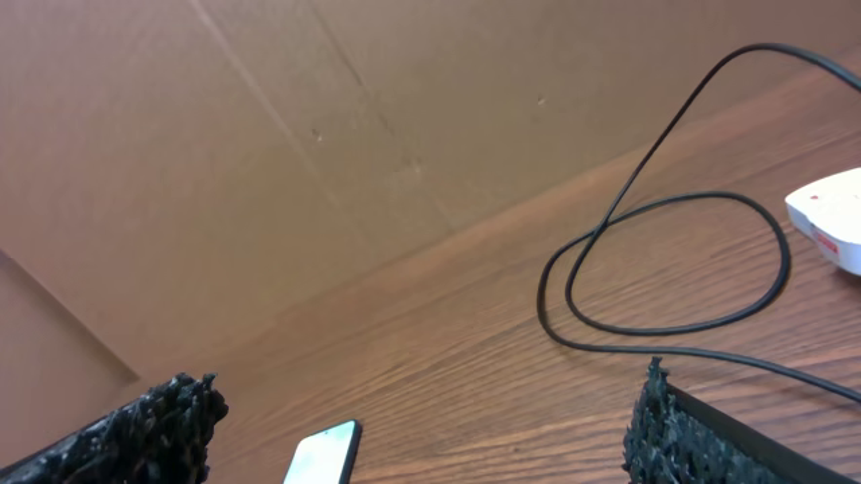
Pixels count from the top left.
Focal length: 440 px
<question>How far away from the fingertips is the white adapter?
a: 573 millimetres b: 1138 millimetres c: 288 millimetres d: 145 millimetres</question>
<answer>c</answer>
